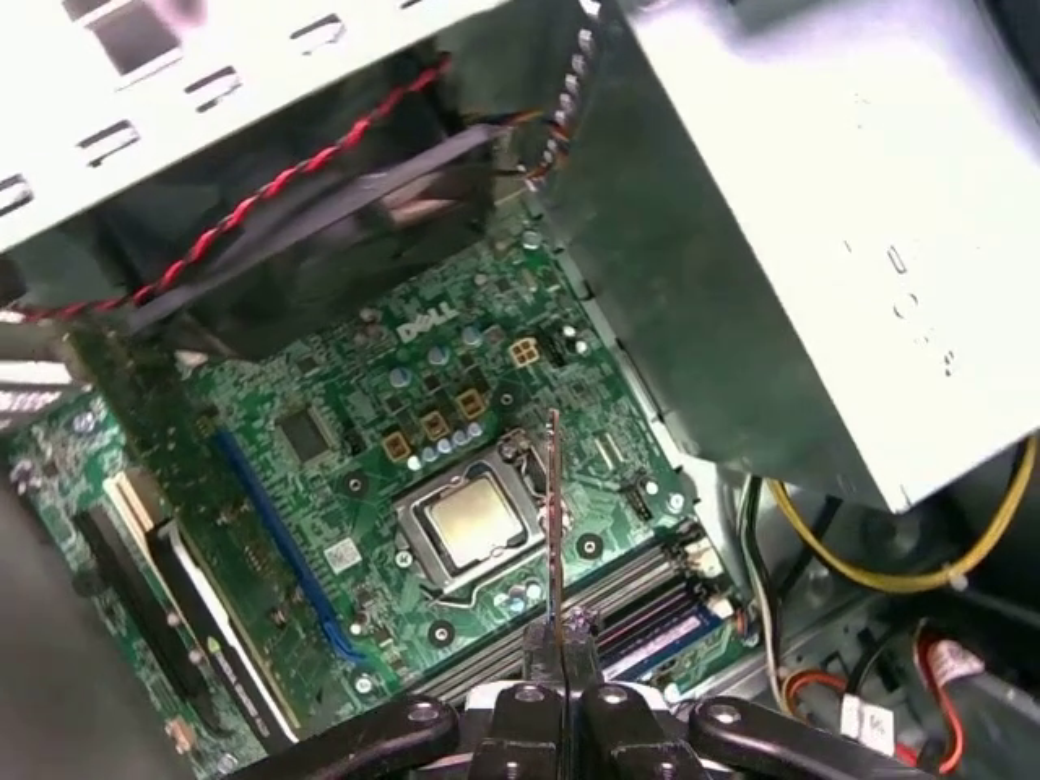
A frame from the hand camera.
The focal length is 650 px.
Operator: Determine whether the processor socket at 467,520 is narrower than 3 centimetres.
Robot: no
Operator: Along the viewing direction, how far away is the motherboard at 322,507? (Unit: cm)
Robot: Approximately 27.8 centimetres.
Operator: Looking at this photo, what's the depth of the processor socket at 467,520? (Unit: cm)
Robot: That's 27.6 centimetres.
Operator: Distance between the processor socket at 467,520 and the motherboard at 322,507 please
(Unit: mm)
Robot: That's roughly 63 millimetres.
